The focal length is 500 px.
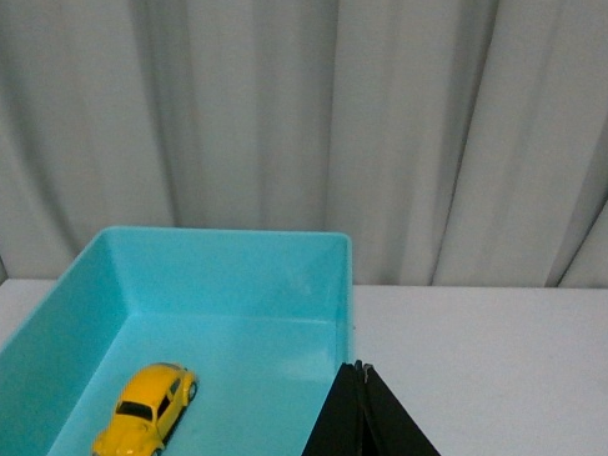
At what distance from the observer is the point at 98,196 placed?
1.714 ft

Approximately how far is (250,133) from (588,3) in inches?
11.76

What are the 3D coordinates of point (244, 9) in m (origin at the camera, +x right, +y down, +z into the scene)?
(-0.049, -0.179, 0.420)

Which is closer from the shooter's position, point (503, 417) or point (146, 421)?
point (146, 421)

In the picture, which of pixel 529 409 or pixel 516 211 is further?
pixel 516 211

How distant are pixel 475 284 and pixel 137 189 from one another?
0.38 meters

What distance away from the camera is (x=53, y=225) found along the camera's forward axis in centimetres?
53.8

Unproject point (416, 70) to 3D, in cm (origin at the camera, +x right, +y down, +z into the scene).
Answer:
(9.7, -13.6, 44.2)

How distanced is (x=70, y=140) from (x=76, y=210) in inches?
3.17

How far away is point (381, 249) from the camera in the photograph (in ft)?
1.79

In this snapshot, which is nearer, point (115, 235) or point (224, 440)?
point (224, 440)

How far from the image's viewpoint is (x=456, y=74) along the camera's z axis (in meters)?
0.45

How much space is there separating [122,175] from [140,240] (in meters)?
0.07

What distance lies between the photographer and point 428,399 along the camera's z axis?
0.43 m

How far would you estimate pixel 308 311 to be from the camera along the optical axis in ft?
1.66

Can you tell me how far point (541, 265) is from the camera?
0.55 metres

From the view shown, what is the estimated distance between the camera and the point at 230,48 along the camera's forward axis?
437mm

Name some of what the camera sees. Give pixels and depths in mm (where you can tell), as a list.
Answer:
- teal bin (54, 349)
- yellow beetle toy (146, 419): 353 mm
